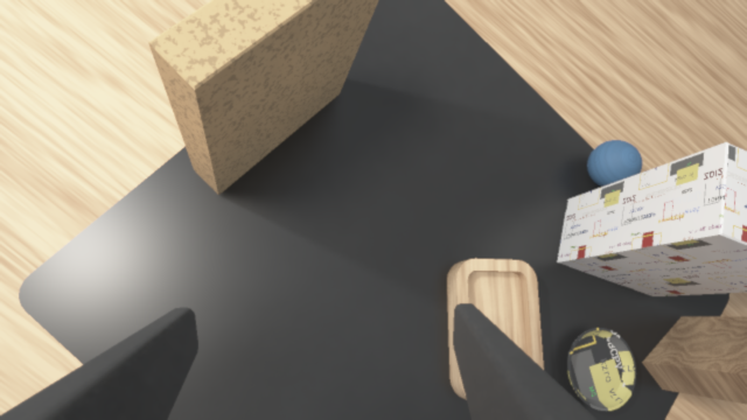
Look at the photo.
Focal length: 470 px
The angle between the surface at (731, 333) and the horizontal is 90°.
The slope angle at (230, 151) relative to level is 90°.
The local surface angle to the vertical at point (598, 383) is 90°.
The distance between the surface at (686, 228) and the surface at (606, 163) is 10.3 cm.
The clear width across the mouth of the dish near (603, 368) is 5.1 cm.
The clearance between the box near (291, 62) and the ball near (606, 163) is 18.9 cm.
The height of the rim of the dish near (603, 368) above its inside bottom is 0.7 cm.
